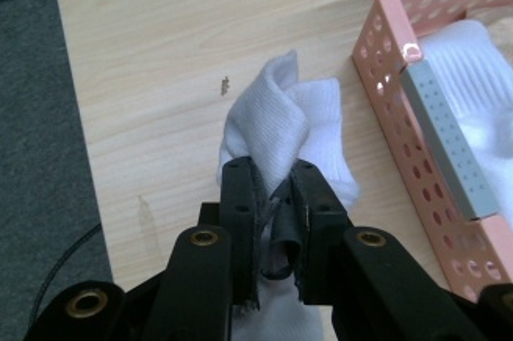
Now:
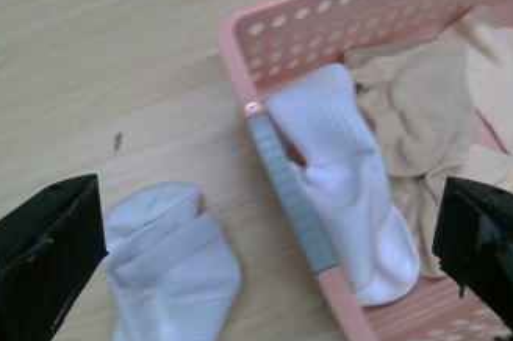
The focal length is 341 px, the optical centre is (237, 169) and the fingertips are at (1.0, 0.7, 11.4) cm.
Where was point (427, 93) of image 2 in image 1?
out of view
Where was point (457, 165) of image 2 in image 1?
out of view
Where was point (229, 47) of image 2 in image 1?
out of view
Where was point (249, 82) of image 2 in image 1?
[408, 24]
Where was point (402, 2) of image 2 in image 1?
out of view
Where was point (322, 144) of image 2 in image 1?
[468, 98]
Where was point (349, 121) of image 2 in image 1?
[504, 75]
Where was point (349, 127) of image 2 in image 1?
[503, 82]
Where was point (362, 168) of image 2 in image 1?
out of view
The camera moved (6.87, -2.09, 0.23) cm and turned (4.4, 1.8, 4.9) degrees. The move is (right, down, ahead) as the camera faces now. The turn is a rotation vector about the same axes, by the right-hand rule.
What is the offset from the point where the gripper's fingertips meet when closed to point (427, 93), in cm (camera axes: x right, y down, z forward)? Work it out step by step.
Same point in image 1: out of view, so can't triangulate
Estimated depth ≈ 23.3 cm
Right of the camera ≈ 13.1 cm
Down from the camera ≈ -5.3 cm
From the fingertips = (right, down, depth) - fingertips = (13.1, -5.3, 23.3) - (1.0, 0.7, 11.4) = (12.1, -6.0, 11.9) cm
Between the fingers? no
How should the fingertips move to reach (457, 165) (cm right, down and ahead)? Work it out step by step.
Same point in image 1: out of view, so can't triangulate
Estimated depth ≈ 22.4 cm
Right of the camera ≈ 14.6 cm
Down from the camera ≈ -0.3 cm
From the fingertips = (right, down, depth) - fingertips = (14.6, -0.3, 22.4) - (1.0, 0.7, 11.4) = (13.6, -1.0, 11.0) cm
Between the fingers? no
